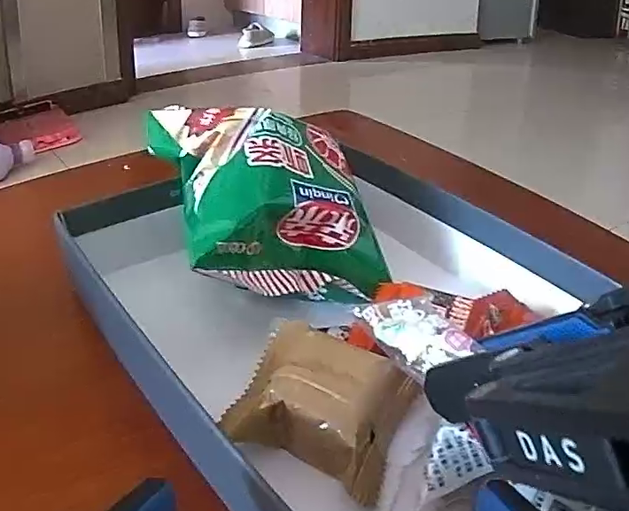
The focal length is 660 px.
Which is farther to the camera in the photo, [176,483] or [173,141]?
[173,141]

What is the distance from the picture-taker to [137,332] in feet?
0.748

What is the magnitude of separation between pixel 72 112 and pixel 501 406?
2.309 m

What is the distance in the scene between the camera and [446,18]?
307.1 cm

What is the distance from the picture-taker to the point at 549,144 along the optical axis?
1922 mm

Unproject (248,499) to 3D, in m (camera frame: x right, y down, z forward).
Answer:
(-0.019, 0.070, 0.180)

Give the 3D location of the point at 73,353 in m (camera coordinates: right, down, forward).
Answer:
(-0.108, 0.042, 0.278)

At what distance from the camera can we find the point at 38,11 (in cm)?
196.3

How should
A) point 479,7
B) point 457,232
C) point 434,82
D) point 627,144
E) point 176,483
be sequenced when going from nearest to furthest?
point 176,483, point 457,232, point 627,144, point 434,82, point 479,7

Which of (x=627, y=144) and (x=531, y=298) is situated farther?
(x=627, y=144)

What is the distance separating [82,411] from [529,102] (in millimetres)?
2372

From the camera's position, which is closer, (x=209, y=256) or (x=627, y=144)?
(x=209, y=256)

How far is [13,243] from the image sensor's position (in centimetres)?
37.1

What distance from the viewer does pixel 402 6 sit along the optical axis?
9.457 feet

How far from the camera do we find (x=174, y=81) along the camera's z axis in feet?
8.146

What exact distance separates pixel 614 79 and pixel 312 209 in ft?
10.200

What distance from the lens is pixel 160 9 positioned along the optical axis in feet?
11.491

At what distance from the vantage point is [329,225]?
273 mm

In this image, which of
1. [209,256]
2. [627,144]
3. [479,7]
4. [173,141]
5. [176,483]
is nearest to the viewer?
[176,483]

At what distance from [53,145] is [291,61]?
128.3 cm

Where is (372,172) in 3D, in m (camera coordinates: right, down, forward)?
(0.033, -0.048, 0.373)

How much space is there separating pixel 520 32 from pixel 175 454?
12.044 feet

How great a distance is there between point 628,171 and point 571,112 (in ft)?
1.943
